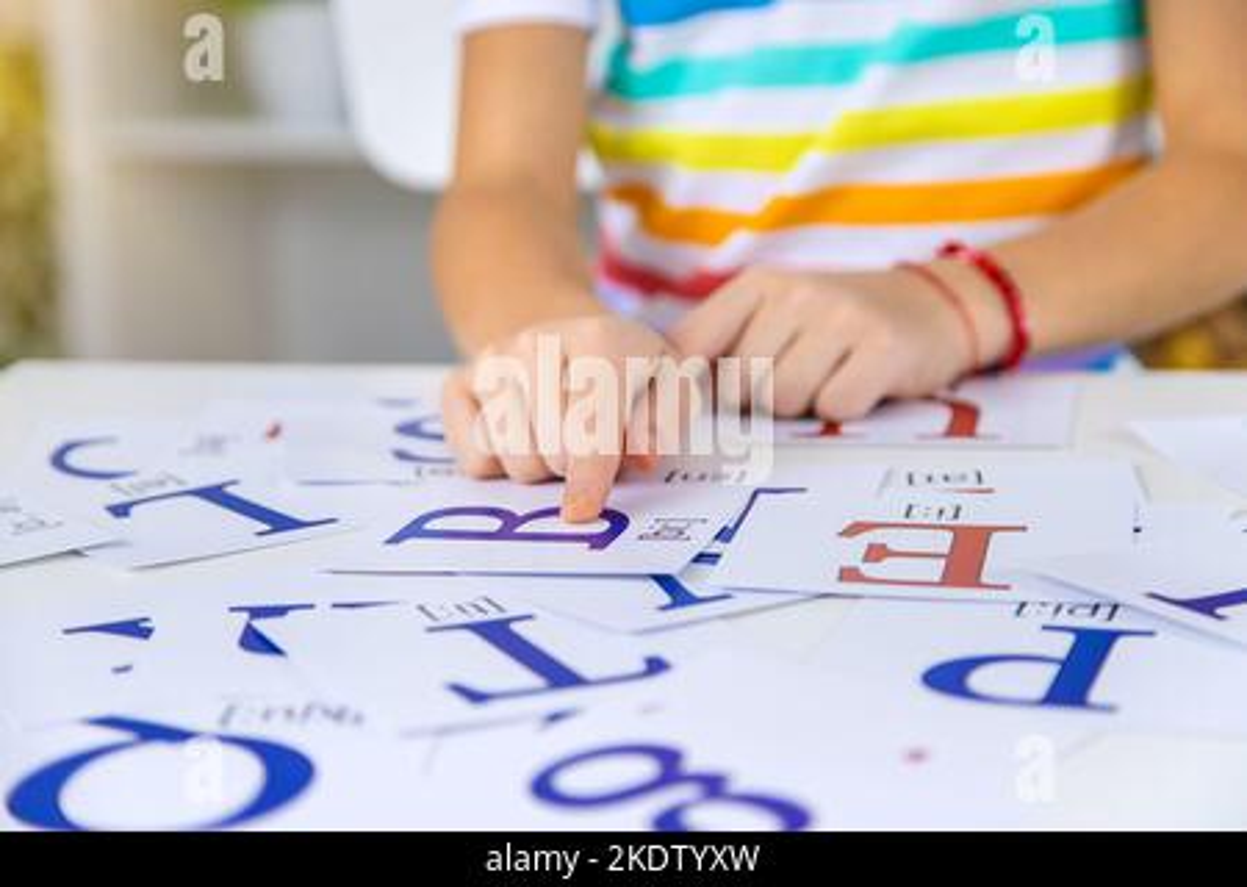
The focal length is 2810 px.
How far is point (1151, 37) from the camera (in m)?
1.021
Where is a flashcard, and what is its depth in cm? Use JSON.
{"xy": [732, 766], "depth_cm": 61.2}
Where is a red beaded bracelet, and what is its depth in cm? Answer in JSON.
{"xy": [1004, 292], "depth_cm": 93.8}
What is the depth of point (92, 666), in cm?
66.5
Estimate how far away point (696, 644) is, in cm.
66.9
